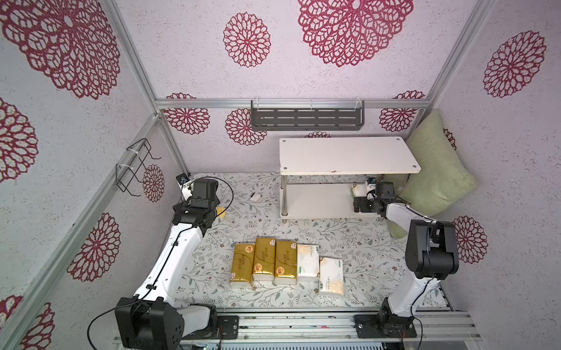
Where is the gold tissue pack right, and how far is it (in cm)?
(285, 268), 81.7 cm
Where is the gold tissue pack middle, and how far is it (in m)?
(265, 249), 0.865 m
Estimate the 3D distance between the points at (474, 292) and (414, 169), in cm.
47.9
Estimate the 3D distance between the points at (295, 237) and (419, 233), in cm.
54.7
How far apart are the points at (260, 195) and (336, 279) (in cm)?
54.0
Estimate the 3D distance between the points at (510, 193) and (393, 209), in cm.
33.0
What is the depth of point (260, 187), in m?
1.179
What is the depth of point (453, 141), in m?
0.852
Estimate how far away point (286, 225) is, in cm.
102.6
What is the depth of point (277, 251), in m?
0.874
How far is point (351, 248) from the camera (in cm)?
95.1
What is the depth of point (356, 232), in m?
1.001
